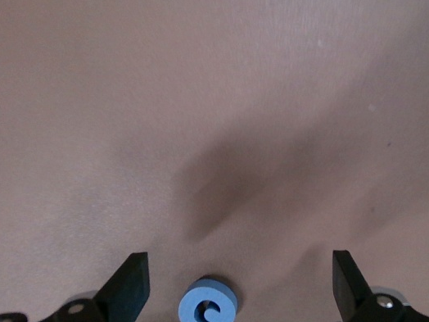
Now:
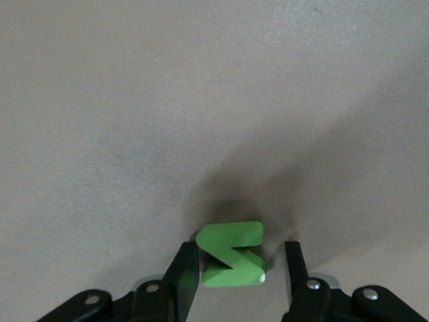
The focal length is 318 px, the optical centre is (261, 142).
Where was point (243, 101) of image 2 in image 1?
[161, 236]
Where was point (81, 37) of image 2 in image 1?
[24, 193]
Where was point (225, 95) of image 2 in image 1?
[146, 232]
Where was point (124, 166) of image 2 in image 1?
[68, 292]
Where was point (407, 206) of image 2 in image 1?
[305, 310]
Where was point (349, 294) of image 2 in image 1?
on the gripper
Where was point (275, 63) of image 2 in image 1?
[183, 206]
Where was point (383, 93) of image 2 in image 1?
[273, 225]
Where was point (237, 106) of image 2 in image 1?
[156, 240]
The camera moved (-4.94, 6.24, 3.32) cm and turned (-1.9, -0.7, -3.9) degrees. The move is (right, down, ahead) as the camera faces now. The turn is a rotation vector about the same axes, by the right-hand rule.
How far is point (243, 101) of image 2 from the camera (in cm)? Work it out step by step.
Match in image 1: (161, 236)
Lens distortion: small
Corrected for the turn = (161, 236) rotated by (1.9, 0.7, 3.9) degrees = (160, 218)
Parallax in y = 218 - 101 = 117 px
Pixels from centre = 218 - 142 = 76 px
Depth = (focal length * move down - pixels from centre * move ahead) / parallax = (318 * 6.24 - 76 * 3.32) / 117 = (1984.32 - 252.32) / 117 = 1732 / 117 = 14.8 cm
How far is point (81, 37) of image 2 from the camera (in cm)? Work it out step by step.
Match in image 1: (24, 193)
Lens distortion: small
Corrected for the turn = (24, 193) rotated by (1.9, 0.7, 3.9) degrees = (28, 166)
Parallax in y = 166 - 37 = 129 px
Pixels from centre = 166 - 142 = 24 px
Depth = (focal length * move down - pixels from centre * move ahead) / parallax = (318 * 6.24 - 24 * 3.32) / 129 = (1984.32 - 79.68) / 129 = 1904.64 / 129 = 14.8 cm
